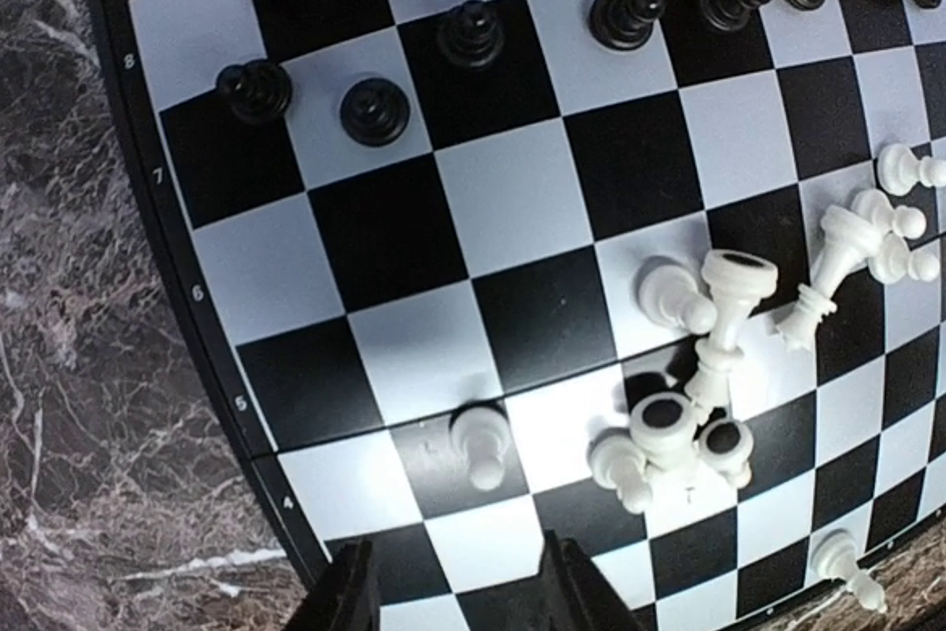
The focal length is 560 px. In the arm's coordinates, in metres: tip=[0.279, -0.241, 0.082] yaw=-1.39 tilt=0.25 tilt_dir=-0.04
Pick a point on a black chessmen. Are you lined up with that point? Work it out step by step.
Black chessmen: pixel (625, 16)
Going straight down, the gripper lands at: (447, 446)
Gap right in the image ~ 0.041 m
Gap up in the image ~ 0.104 m
Image right, in the arm's axes = (cos(yaw), sin(yaw)) = (cos(-1.39), sin(-1.39)) = (0.180, -0.984)
Image up, in the arm's axes = (-sin(yaw), cos(yaw)) = (0.984, 0.180)
Move = gap right * image right + gap up * image up = 0.041 * (0.180, -0.984) + 0.104 * (0.984, 0.180) = (0.110, -0.022) m
Goal = tip + move = (0.279, -0.241) + (0.110, -0.022) = (0.389, -0.263) m
Length of the move = sqrt(0.110**2 + (-0.022)**2) = 0.112 m
Lined up (within 0.02 m)? 0.112 >= 0.02, so no
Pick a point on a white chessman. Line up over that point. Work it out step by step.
White chessman: pixel (854, 240)
Going straight down, the gripper lands at: (447, 446)
Gap right in the image ~ 0.106 m
Gap up in the image ~ 0.054 m
Image right, in the arm's axes = (cos(yaw), sin(yaw)) = (cos(-1.39), sin(-1.39)) = (0.180, -0.984)
Image up, in the arm's axes = (-sin(yaw), cos(yaw)) = (0.984, 0.180)
Move = gap right * image right + gap up * image up = 0.106 * (0.180, -0.984) + 0.054 * (0.984, 0.180) = (0.072, -0.095) m
Goal = tip + move = (0.279, -0.241) + (0.072, -0.095) = (0.351, -0.336) m
Length of the move = sqrt(0.072**2 + (-0.095)**2) = 0.119 m
Lined up to begin with (within 0.02 m)? 0.119 >= 0.02, so no
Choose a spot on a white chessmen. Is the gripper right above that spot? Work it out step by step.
White chessmen: pixel (833, 560)
Going straight down, the gripper lands at: (447, 446)
Gap right in the image ~ 0.141 m
Gap up in the image ~ -0.065 m
Image right, in the arm's axes = (cos(yaw), sin(yaw)) = (cos(-1.39), sin(-1.39)) = (0.180, -0.984)
Image up, in the arm's axes = (-sin(yaw), cos(yaw)) = (0.984, 0.180)
Move = gap right * image right + gap up * image up = 0.141 * (0.180, -0.984) + (-0.065) * (0.984, 0.180) = (-0.039, -0.150) m
Goal = tip + move = (0.279, -0.241) + (-0.039, -0.150) = (0.240, -0.391) m
Length of the move = sqrt((-0.039)**2 + (-0.150)**2) = 0.155 m
Lined up (within 0.02 m)? 0.155 >= 0.02, so no
